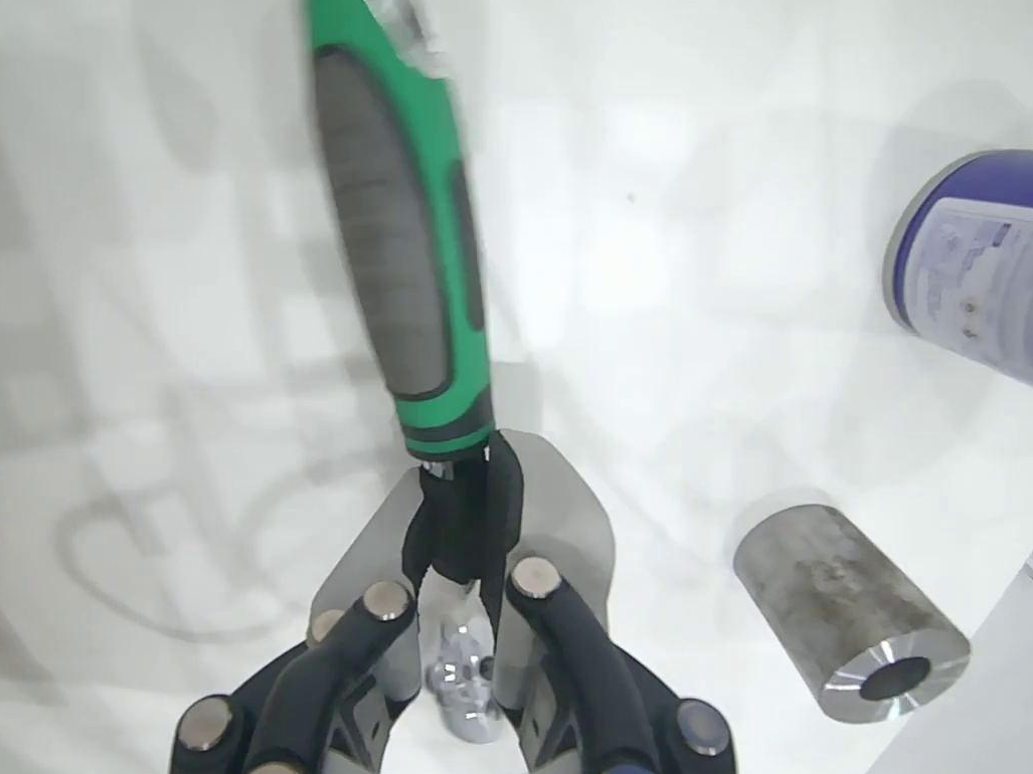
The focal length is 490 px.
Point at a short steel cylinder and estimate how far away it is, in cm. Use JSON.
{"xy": [841, 601], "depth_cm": 11.9}
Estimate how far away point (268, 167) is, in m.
0.110
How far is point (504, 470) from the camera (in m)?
0.105
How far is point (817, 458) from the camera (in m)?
0.141
